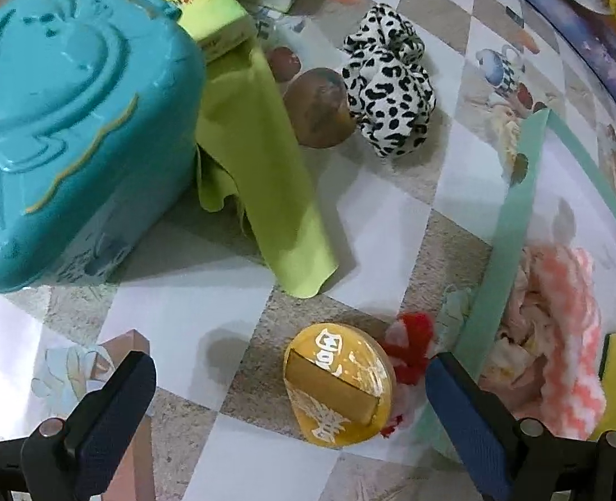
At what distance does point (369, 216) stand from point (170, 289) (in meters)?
0.100

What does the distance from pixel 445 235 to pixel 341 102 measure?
0.301ft

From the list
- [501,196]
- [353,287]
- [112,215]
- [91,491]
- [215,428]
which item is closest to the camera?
[91,491]

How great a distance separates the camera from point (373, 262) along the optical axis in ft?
0.544

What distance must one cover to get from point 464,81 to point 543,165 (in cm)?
8.7

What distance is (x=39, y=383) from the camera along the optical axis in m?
0.113

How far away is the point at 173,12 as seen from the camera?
0.232 feet

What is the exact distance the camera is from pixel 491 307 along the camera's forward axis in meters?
0.158

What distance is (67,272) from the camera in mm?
79

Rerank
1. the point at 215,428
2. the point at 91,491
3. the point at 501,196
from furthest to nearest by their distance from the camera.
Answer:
the point at 501,196, the point at 215,428, the point at 91,491

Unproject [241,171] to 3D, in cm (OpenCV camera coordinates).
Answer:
(-2.8, -3.3, 14.1)

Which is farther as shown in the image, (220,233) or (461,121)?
(461,121)

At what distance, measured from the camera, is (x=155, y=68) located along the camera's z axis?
0.204 ft

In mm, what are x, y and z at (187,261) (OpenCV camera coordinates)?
(-52, 5, 142)

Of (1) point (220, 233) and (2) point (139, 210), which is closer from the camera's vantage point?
(2) point (139, 210)

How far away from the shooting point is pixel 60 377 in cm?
11.7

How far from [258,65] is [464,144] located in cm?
13.2

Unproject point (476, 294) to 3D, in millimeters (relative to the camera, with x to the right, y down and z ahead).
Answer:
(97, 25, 180)

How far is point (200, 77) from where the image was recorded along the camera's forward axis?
0.072m

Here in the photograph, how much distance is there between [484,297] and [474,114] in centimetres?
12.2

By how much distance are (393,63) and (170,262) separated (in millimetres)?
128

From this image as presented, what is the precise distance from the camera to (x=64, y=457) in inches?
2.09
